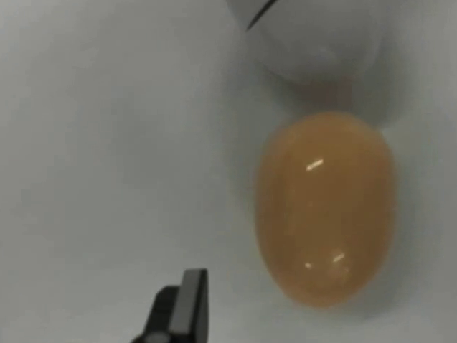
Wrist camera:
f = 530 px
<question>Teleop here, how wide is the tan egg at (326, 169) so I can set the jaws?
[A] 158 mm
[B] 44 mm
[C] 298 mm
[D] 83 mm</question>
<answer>[B] 44 mm</answer>
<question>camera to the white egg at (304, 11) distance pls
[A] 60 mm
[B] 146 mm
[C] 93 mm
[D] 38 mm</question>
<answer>[B] 146 mm</answer>
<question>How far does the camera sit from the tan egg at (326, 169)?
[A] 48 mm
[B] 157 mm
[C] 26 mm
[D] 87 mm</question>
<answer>[B] 157 mm</answer>
